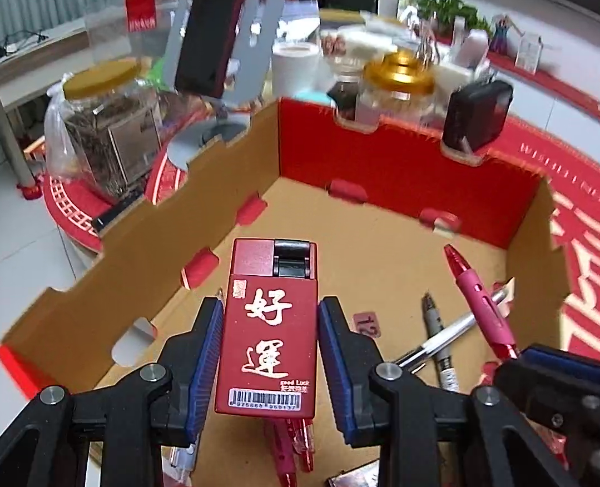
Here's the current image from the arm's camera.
[INFO] further back: pixel x=458, y=66 or pixel x=100, y=262: pixel x=458, y=66
[INFO] further back: pixel x=332, y=448 or pixel x=445, y=49: pixel x=445, y=49
[INFO] further back: pixel x=410, y=61 or pixel x=159, y=120: pixel x=159, y=120
[INFO] estimated depth of pixel x=95, y=282: 17.0 cm
[INFO] range pixel x=445, y=49 to pixel x=458, y=66: 3.2 cm
